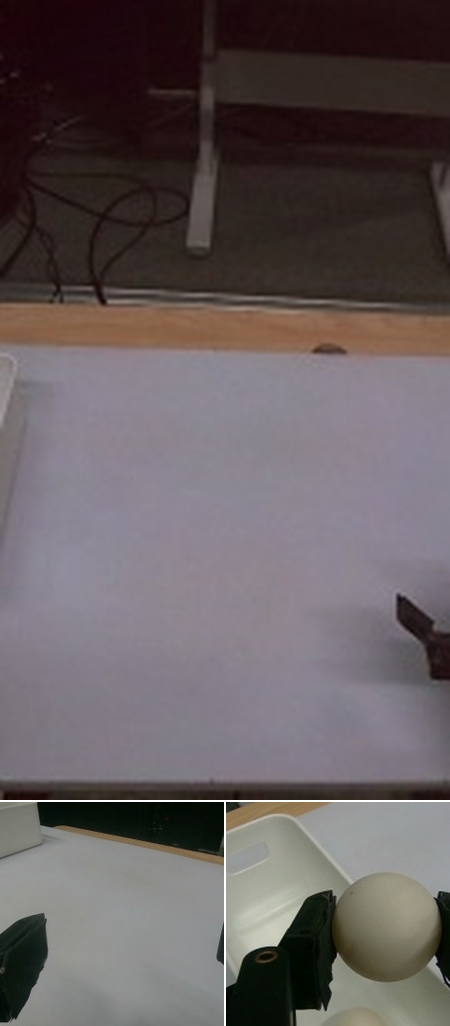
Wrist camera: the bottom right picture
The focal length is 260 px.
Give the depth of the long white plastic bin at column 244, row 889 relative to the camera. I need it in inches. roughly 10.5 in
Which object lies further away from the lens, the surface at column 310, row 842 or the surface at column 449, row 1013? the surface at column 310, row 842
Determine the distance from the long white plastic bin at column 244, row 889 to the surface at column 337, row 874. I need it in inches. roughly 4.5 in
